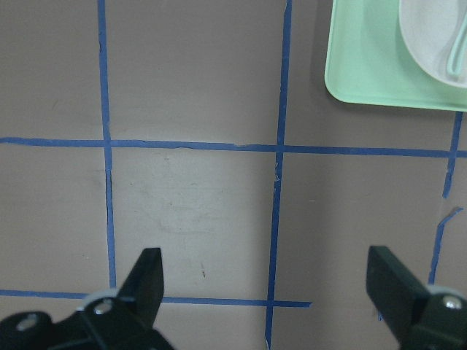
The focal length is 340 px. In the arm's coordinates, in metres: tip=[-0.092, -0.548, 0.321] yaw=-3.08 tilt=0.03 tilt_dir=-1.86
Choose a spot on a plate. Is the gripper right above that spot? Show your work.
Plate: at (430, 23)
Where the gripper would land: (250, 161)
Gap right in the image ≈ 0.235 m
Gap up in the image ≈ 0.178 m
Image right, in the arm's axes = (cos(yaw), sin(yaw)) = (cos(-3.08), sin(-3.08)) = (-0.998, -0.062)
Image up, in the arm's axes = (-sin(yaw), cos(yaw)) = (0.062, -0.998)
Move = gap right × image right + gap up × image up = 0.235 × (-0.998, -0.062) + 0.178 × (0.062, -0.998) = (-0.223, -0.192) m
Goal = tip + move = (-0.092, -0.548) + (-0.223, -0.192) = (-0.315, -0.740) m
Length of the move = √((-0.223)² + (-0.192)²) = 0.294 m
Lined up (within 0.02 m)? 0.294 ≥ 0.02, so no
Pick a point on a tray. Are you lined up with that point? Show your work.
Tray: at (372, 69)
Where the gripper would land: (250, 161)
Gap right in the image ≈ 0.163 m
Gap up in the image ≈ 0.121 m
Image right, in the arm's axes = (cos(yaw), sin(yaw)) = (cos(-3.08), sin(-3.08)) = (-0.998, -0.062)
Image up, in the arm's axes = (-sin(yaw), cos(yaw)) = (0.062, -0.998)
Move = gap right × image right + gap up × image up = 0.163 × (-0.998, -0.062) + 0.121 × (0.062, -0.998) = (-0.155, -0.131) m
Goal = tip + move = (-0.092, -0.548) + (-0.155, -0.131) = (-0.247, -0.679) m
Length of the move = √((-0.155)² + (-0.131)²) = 0.203 m
Lined up (within 0.02 m)? 0.203 ≥ 0.02, so no
